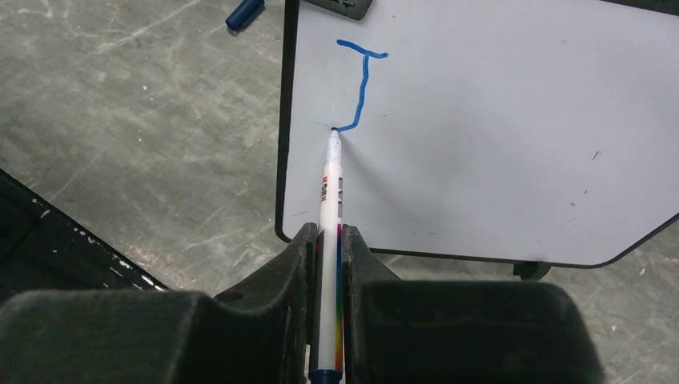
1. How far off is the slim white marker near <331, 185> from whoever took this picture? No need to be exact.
I'd say 16 centimetres.
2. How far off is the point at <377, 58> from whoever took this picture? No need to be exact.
I'd say 17 centimetres.
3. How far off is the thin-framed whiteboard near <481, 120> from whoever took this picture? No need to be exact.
I'd say 19 centimetres.
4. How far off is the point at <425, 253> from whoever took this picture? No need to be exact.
I'd say 29 centimetres.
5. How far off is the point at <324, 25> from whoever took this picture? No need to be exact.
I'd say 15 centimetres.
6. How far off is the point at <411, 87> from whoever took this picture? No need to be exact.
I'd say 18 centimetres.
